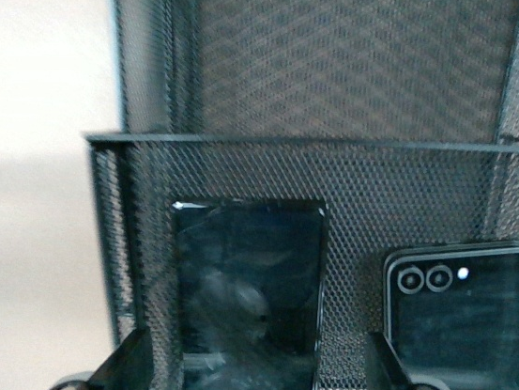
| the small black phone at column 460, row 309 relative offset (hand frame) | Right by 9 centimetres, up by 1 centimetre, forward by 1 centimetre |
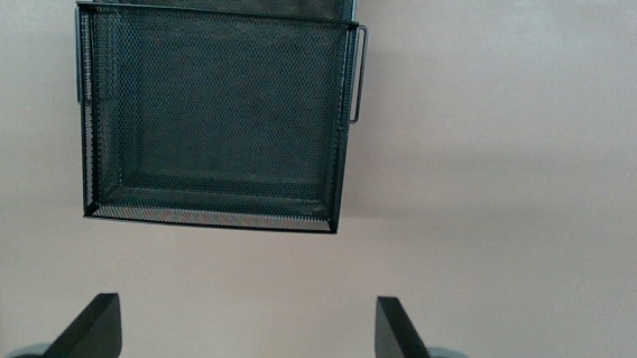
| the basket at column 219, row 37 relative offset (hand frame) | Left by 6 centimetres, up by 15 centimetres, forward by 38 centimetres |
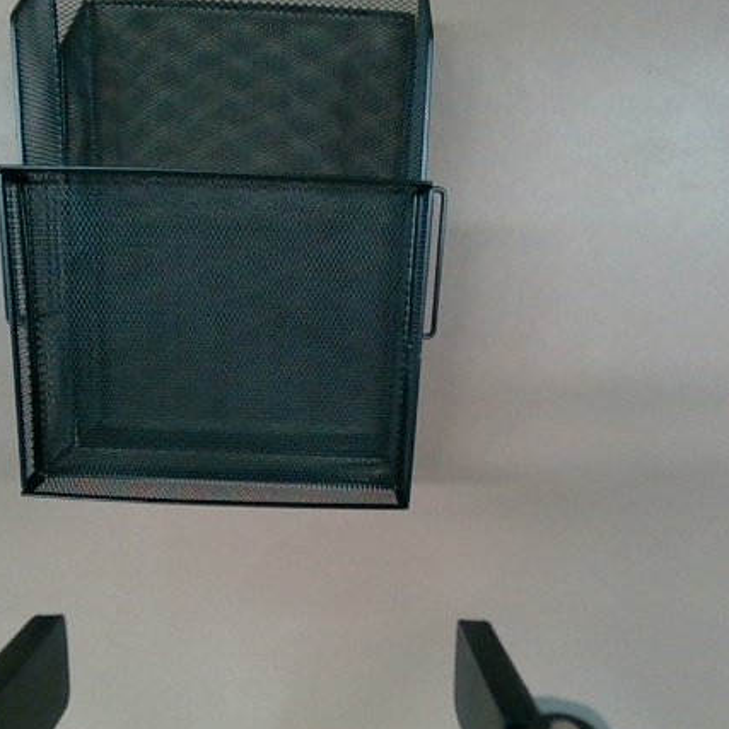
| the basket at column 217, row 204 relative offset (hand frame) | Left by 6 centimetres, up by 17 centimetres, forward by 37 centimetres |
